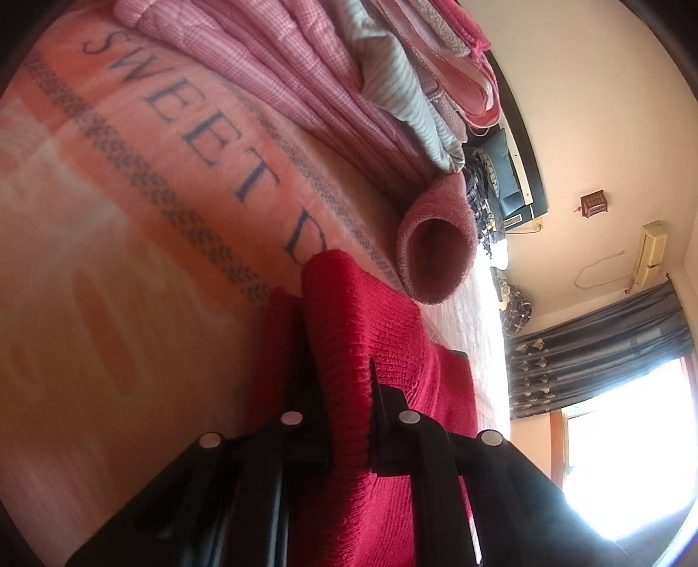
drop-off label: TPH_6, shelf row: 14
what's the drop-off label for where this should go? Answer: TPH_6
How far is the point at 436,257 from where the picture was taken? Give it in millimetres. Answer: 262 millimeters
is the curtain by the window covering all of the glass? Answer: no, bright light is coming through
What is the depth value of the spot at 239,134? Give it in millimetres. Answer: 133 millimeters
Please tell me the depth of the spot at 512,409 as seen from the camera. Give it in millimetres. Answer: 2099 millimeters
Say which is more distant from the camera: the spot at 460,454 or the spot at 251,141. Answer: the spot at 251,141
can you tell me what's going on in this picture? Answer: a black gripper is holding a red ribbed knit fabric over an orange printed bed cover, with folded pink and striped cloths nearby and a bright window with a dark curtain in the background.
